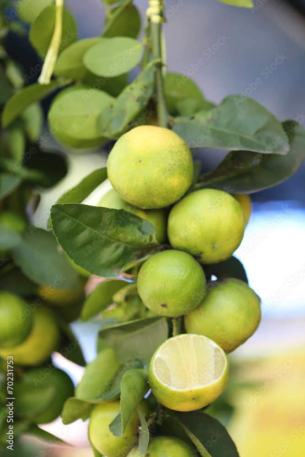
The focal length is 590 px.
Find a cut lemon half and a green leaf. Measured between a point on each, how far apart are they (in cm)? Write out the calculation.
Cut lemon half: pixel (188, 372), depth: about 31.9 cm
Green leaf: pixel (234, 128), depth: about 36.8 cm
Difference in the image plane: about 14.3 cm
Depth difference = 36.8 - 31.9 = 4.9 cm
Straight-line distance = sqrt(difference in the image plane^2 + depth difference^2) = sqrt(14.3^2 + 4.9^2) = 15.1 cm
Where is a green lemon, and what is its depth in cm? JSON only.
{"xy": [150, 167], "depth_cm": 33.9}
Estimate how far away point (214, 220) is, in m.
0.340
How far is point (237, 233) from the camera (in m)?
0.348
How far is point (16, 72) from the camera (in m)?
0.551
